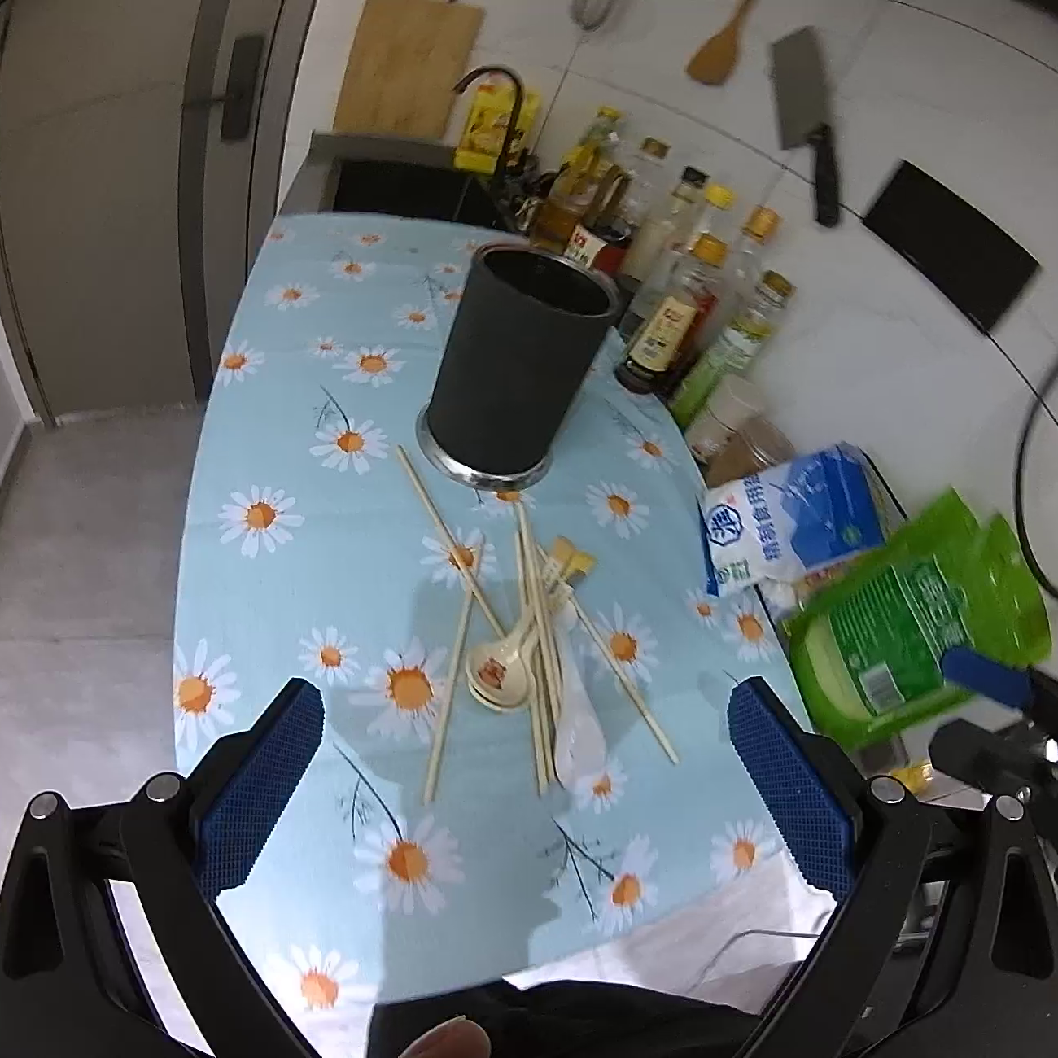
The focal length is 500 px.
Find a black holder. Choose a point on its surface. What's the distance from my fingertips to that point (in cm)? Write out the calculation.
Where the fingertips would meet: at (531, 676), depth ~ 13.1 cm
Black holder: at (535, 317), depth ~ 28.3 cm
Ahead = object depth - fingertip depth = 28.3 - 13.1 = 15.2 cm
Right of the fingertips ~ 0.2 cm
Down from the fingertips ~ -17.2 cm
Straight-line distance = sqrt(ahead**2 + right**2 + down**2) = sqrt(15.2**2 + 0.2**2 + (-17.2)**2) = 23.0 cm
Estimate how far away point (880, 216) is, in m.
0.307
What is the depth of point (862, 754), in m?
0.367
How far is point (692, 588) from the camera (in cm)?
41.6
